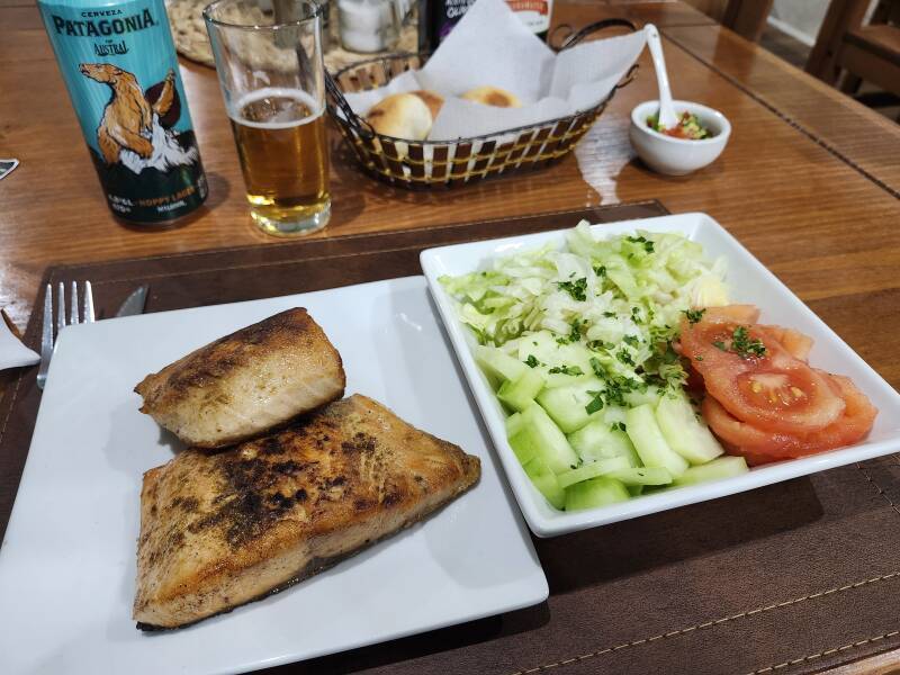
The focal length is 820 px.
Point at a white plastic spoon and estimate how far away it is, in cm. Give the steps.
Position in the image: (660, 78)
Opposite edges: (650, 24), (671, 127)
Size in the image = √((671 - 650)² + (127 - 24)²) = 105 px
Real size ≈ 7.6 cm
Depth = focal length · real size / size in the image = 820 · 7.6 / 105 = 59.4 cm
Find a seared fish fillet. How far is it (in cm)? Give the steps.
Position in the image: (282, 506)
Opposite edges: (137, 567), (455, 446)
Size in the image = √((455 - 137)² + (567 - 446)²) = 340 px
Real size ≈ 13.2 cm
Depth = focal length · real size / size in the image = 820 · 13.2 / 340 = 31.8 cm
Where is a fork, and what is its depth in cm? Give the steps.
Position in the image: (61, 321)
Opposite edges: (37, 385), (84, 281)
Size in the image = √((84 - 37)² + (385 - 281)²) = 114 px
Real size ≈ 5.9 cm
Depth = focal length · real size / size in the image = 820 · 5.9 / 114 = 42.4 cm
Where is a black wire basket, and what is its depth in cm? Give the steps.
Position in the image: (460, 150)
Opposite edges: (343, 134), (633, 78)
Size in the image = √((633 - 343)² + (134 - 78)²) = 295 px
Real size ≈ 19.3 cm
Depth = focal length · real size / size in the image = 820 · 19.3 / 295 = 53.6 cm
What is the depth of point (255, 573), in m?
0.304
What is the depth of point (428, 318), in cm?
42.1
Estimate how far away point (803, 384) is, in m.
0.361
